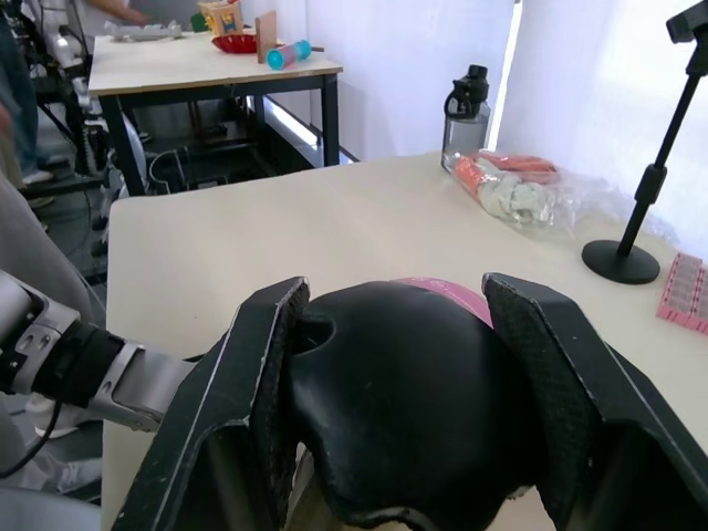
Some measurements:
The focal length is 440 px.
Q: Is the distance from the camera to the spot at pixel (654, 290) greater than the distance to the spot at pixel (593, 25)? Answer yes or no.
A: no
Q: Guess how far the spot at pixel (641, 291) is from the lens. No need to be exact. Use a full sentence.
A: From where the picture was taken, the spot at pixel (641, 291) is about 571 millimetres away.
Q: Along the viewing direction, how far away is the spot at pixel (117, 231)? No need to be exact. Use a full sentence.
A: From the lens, the spot at pixel (117, 231) is about 703 millimetres away.
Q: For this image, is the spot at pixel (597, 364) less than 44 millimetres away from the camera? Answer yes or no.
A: no
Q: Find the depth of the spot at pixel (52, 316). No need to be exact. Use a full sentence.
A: From the viewpoint of this photo, the spot at pixel (52, 316) is 317 millimetres away.
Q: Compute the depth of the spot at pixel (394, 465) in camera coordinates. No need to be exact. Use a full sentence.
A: The spot at pixel (394, 465) lies at roughly 60 millimetres from the camera.
